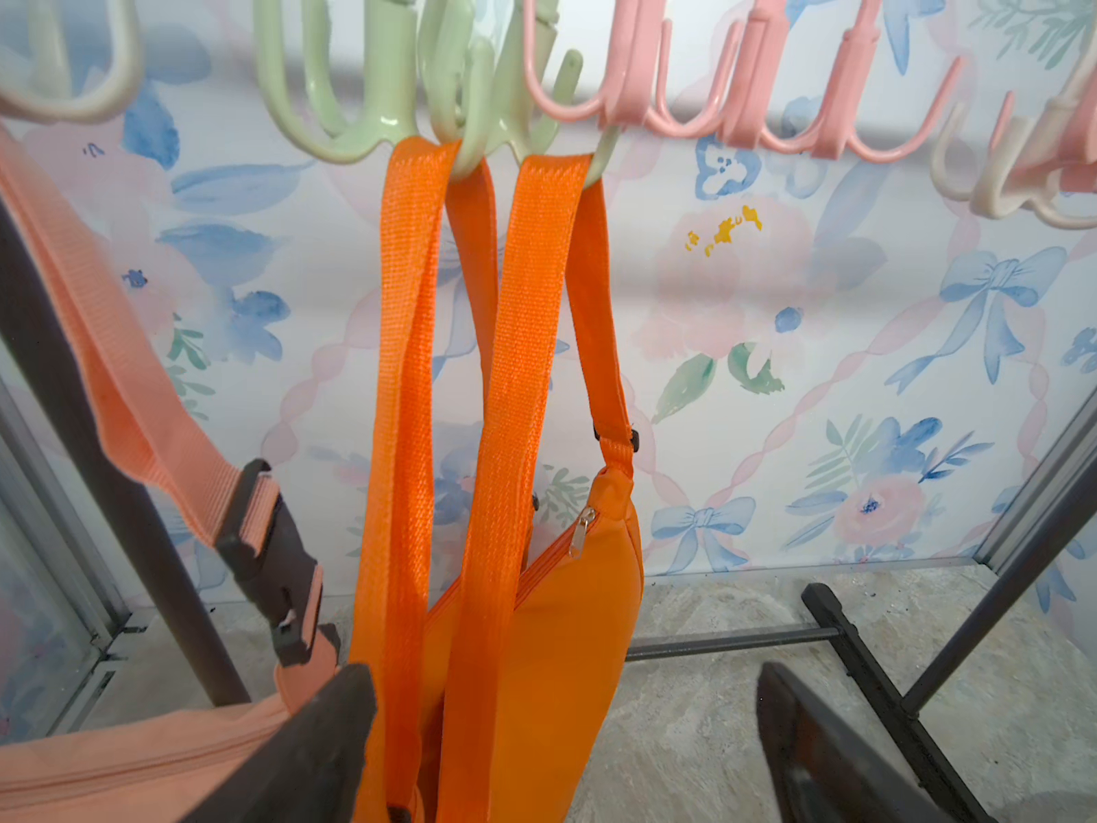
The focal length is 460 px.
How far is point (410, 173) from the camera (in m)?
0.133
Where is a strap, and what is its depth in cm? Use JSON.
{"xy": [550, 181], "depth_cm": 15.0}
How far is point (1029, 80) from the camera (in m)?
0.401
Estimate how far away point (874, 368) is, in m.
0.530
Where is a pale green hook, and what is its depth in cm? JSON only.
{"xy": [386, 124], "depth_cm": 14.6}
